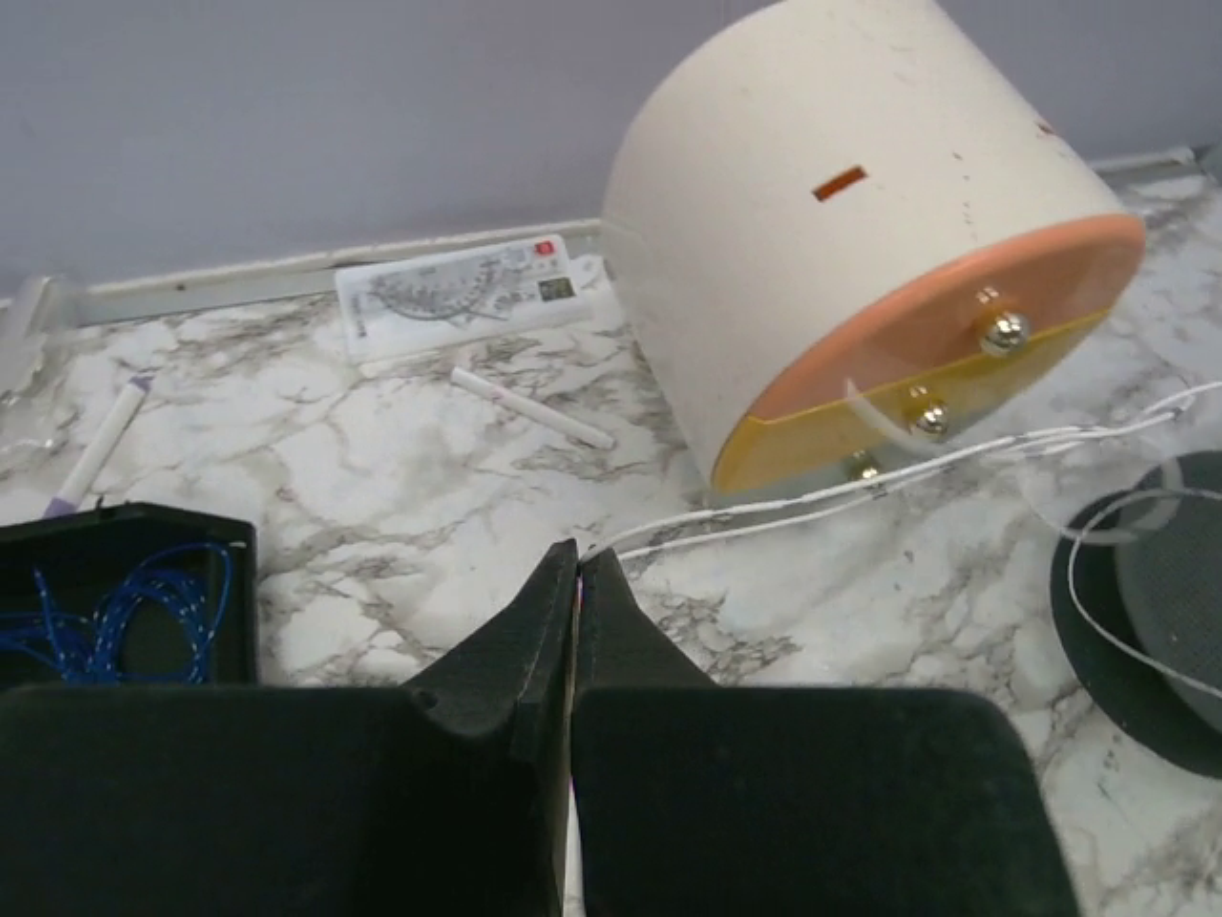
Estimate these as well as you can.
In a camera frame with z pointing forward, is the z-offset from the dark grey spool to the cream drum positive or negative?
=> negative
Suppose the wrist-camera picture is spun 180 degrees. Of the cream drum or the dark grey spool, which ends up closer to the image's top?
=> the dark grey spool
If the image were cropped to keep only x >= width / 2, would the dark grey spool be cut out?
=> no
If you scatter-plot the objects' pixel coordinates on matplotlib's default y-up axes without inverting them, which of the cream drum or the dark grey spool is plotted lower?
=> the cream drum
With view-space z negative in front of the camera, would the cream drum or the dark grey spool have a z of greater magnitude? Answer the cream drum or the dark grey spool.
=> the dark grey spool
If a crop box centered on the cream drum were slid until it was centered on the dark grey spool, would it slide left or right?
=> right
